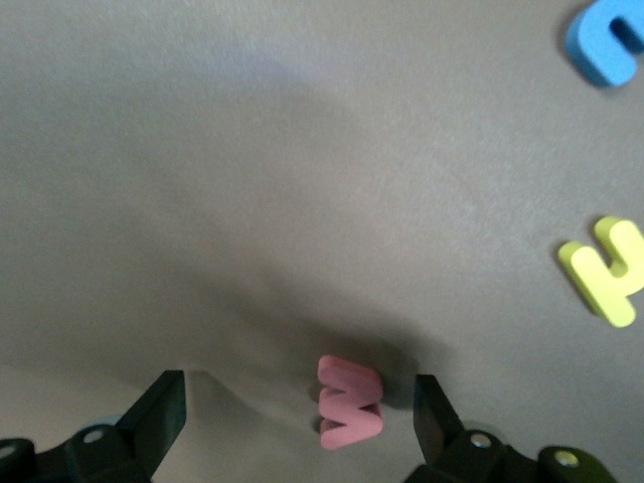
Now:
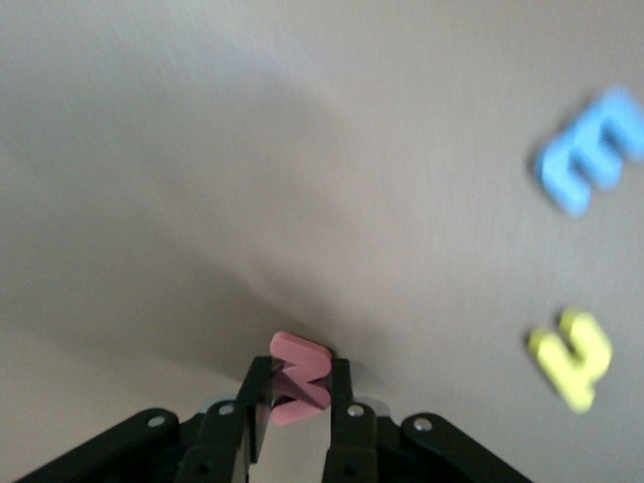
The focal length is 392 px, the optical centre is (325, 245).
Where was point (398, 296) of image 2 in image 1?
[408, 205]
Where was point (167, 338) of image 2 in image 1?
[141, 266]
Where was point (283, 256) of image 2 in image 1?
[272, 161]
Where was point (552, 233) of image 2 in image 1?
[587, 123]
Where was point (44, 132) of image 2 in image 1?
out of view
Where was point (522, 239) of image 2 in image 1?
[552, 132]
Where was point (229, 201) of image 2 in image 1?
[207, 97]
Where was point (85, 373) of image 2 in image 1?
[49, 312]
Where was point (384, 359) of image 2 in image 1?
[393, 282]
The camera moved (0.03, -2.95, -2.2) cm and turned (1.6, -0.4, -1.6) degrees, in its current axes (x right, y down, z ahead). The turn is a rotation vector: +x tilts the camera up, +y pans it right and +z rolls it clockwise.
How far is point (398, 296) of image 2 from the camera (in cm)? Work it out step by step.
Same point in image 1: (408, 205)
Lens distortion: small
With the camera's turn undone = (408, 205) rotated by (-1.6, 0.4, 1.6) degrees = (412, 218)
Shift in y = 218 - 296 = -78 px
Pixels from centre = 218 - 245 = -27 px
Depth = (focal length × move down - pixels from centre × move ahead) / shift = (392 × (-2.95) - (-27) × (-2.2)) / (-78) = (-1156.4 - 59.4) / (-78) = -1215.8 / (-78) = 15.6 cm
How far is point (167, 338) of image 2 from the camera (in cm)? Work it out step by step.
Same point in image 1: (141, 266)
Lens distortion: small
With the camera's turn undone = (141, 266) rotated by (-1.6, 0.4, 1.6) degrees = (143, 272)
Shift in y = 272 - 338 = -66 px
Pixels from centre = 272 - 245 = 27 px
Depth = (focal length × move down - pixels from centre × move ahead) / shift = (392 × (-2.95) - 27 × (-2.2)) / (-66) = (-1156.4 - (-59.4)) / (-66) = -1097 / (-66) = 16.6 cm
